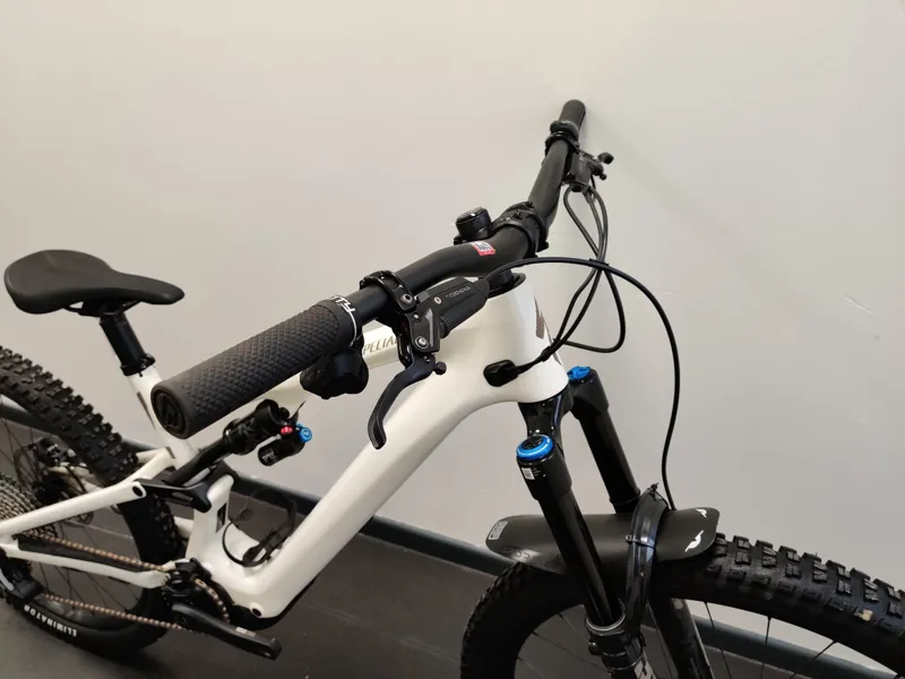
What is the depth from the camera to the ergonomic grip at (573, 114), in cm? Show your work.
Edge pixels: (578, 99), (569, 123)
Physical span across the view ≈ 3.3 cm
Span in pixels = √((578 - 569)² + (123 - 99)²) = 26 px
Focal length ≈ 710 px
Distance from the camera = focal length · physical span / span in pixels = 710 · 3.3 / 26 = 90.1 cm
